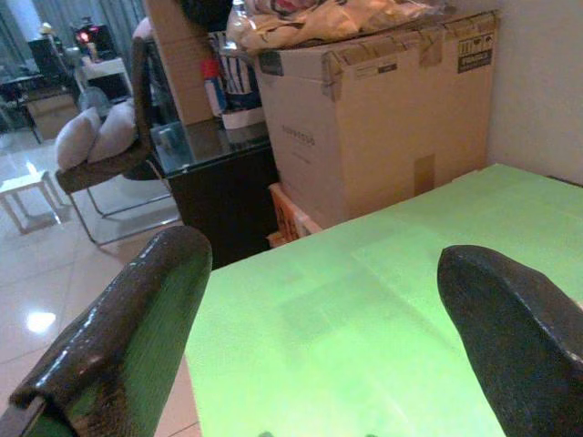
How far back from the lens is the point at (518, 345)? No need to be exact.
about 3 inches
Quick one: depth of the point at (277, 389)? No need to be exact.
about 13 inches
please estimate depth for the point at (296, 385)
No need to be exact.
about 13 inches
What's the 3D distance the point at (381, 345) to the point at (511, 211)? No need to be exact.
about 13 inches
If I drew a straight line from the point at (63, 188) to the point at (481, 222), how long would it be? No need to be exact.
about 59 inches
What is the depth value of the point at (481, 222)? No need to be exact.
about 21 inches
